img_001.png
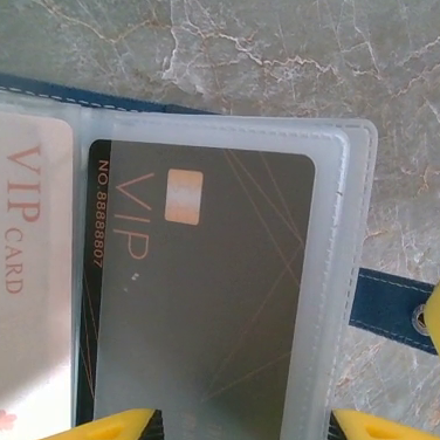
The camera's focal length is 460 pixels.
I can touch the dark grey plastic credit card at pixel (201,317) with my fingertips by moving 0.3 inches to the left, 0.7 inches up and 0.5 inches forward.
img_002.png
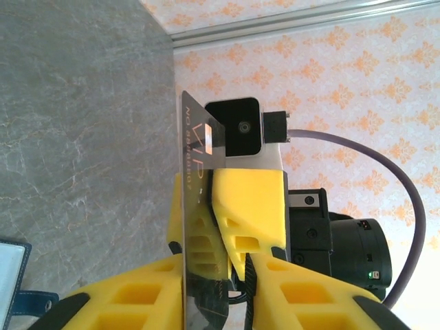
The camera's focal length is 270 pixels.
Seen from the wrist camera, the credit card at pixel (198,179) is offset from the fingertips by 0.3 inches to the left.
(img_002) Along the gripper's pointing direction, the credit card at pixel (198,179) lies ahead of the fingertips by 0.4 inches.
